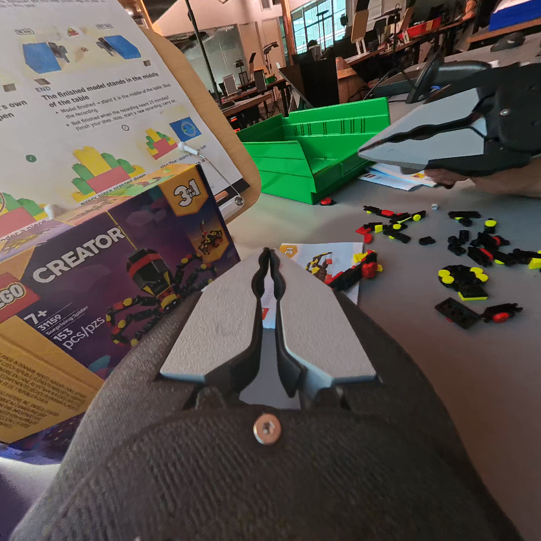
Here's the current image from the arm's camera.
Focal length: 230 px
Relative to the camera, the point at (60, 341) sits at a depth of 13.9 cm.
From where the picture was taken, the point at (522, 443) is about 11.9 cm away.
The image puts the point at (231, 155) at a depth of 30.8 cm.
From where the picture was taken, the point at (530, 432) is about 12.1 cm away.
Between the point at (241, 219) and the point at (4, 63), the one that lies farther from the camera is the point at (241, 219).
